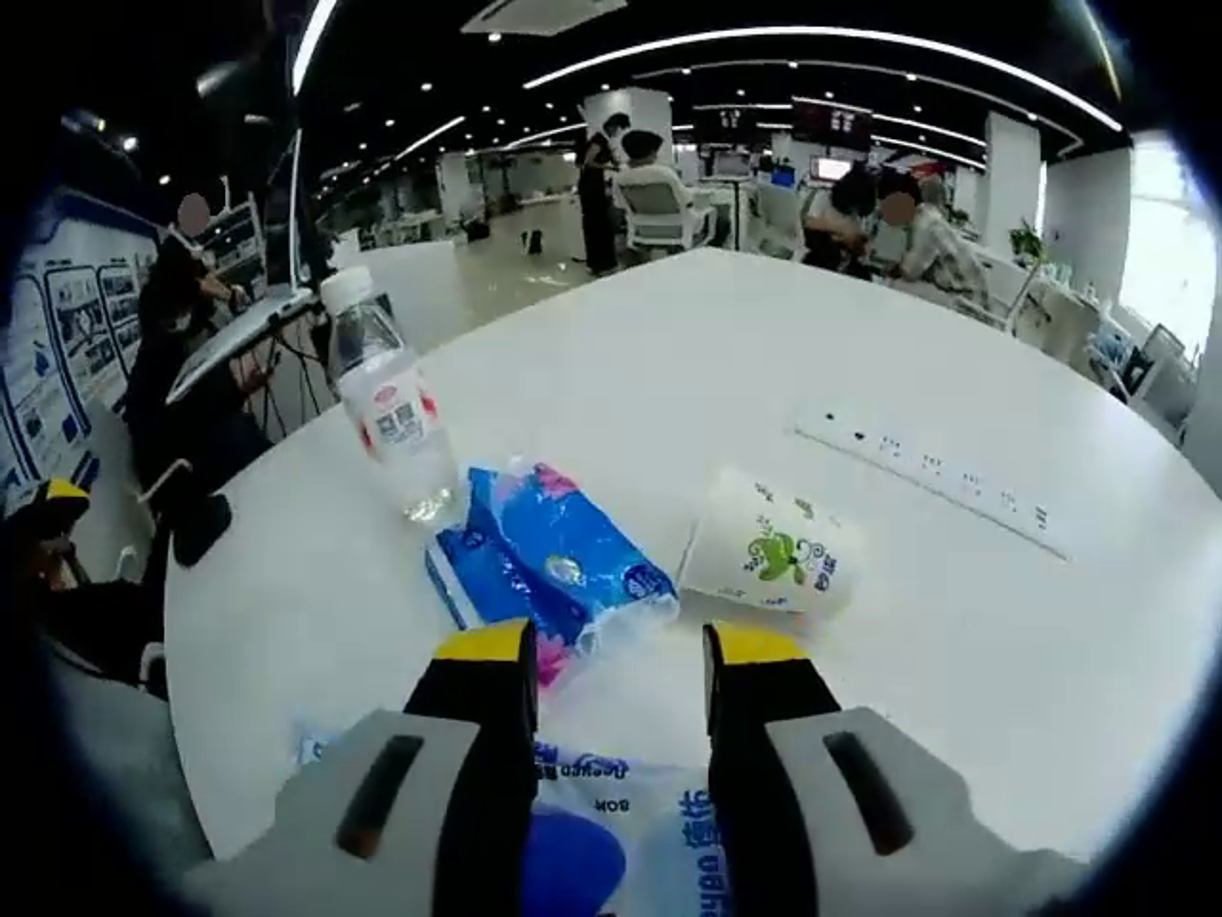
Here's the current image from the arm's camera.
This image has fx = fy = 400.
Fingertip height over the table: 7.4 centimeters
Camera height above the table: 19.8 centimeters
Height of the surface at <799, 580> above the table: 4.5 centimeters
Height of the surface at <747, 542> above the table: 5.6 centimeters
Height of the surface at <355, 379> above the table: 11.8 centimeters
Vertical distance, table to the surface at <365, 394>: 10.9 centimeters
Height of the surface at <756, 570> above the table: 4.6 centimeters
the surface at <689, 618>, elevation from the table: 0.0 centimeters
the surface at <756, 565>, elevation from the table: 4.8 centimeters
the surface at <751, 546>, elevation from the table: 5.5 centimeters
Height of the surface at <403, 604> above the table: 0.0 centimeters
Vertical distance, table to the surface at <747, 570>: 4.5 centimeters
